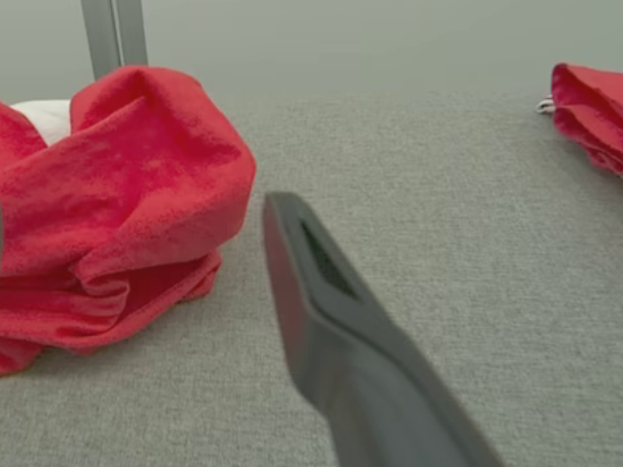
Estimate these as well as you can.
Operator: Which lies at the greater depth: the point at 542,278 or the point at 15,41? Tell me briefly.
Robot: I'd go with the point at 15,41.
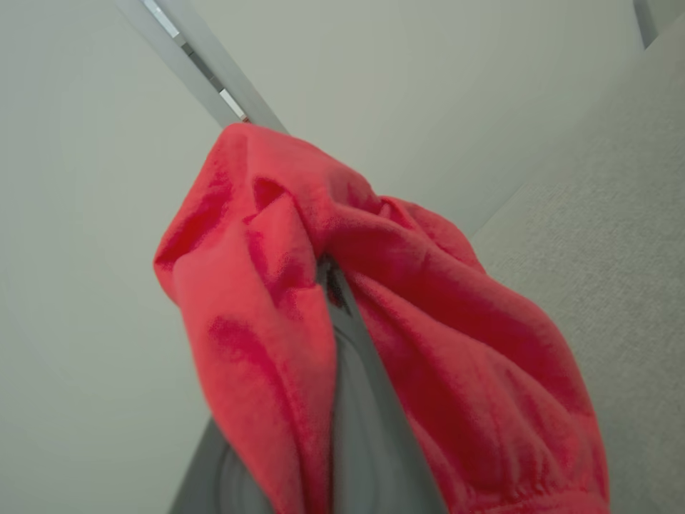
Operator: Which lies at the greater depth: the point at 570,58 or the point at 317,93? Tell me briefly.
Robot: I'd go with the point at 570,58.
